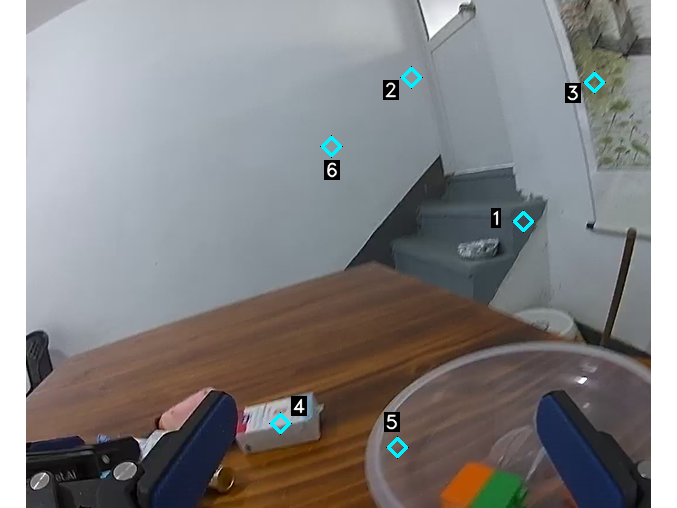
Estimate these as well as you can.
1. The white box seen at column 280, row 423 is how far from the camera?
Approx. 0.29 m.
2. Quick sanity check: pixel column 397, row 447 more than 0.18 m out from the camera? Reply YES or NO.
YES.
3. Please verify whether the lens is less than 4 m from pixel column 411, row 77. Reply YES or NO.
YES.
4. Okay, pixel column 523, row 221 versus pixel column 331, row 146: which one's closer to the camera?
Pixel column 523, row 221.
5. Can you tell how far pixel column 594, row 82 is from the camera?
Approx. 0.89 m.
